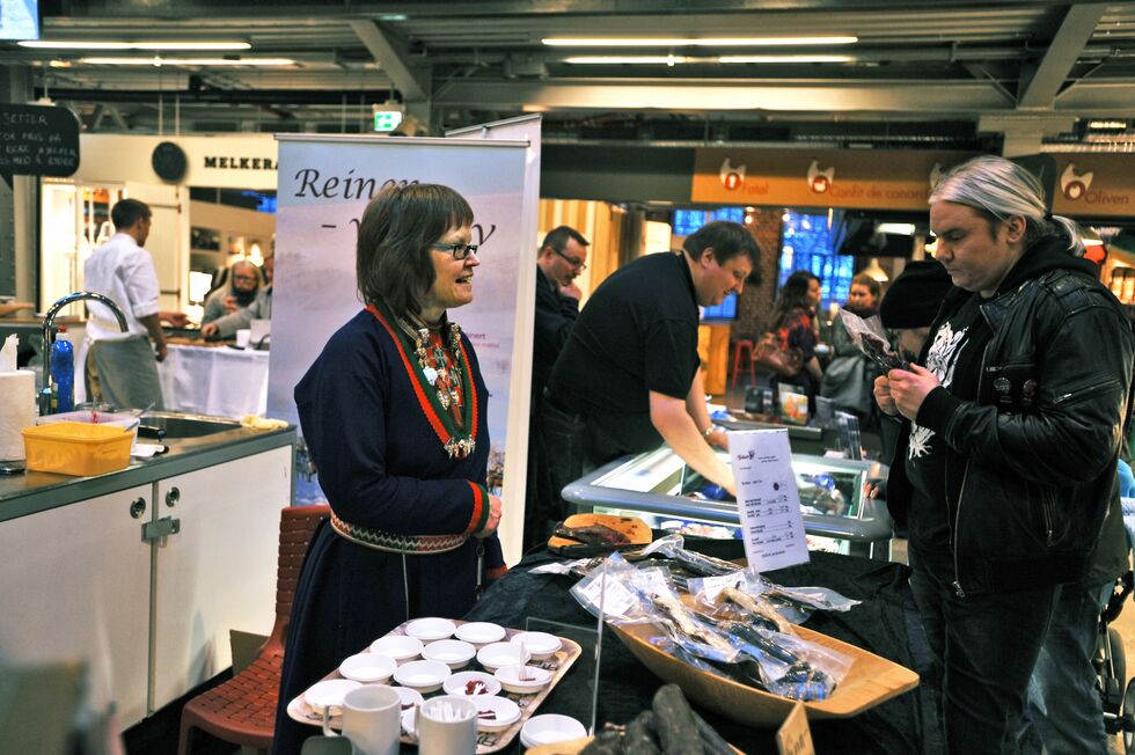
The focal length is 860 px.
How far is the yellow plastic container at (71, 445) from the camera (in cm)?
245.1
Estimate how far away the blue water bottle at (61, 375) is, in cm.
308.2
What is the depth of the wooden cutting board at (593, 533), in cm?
209.4
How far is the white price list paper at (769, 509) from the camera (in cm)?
188.2
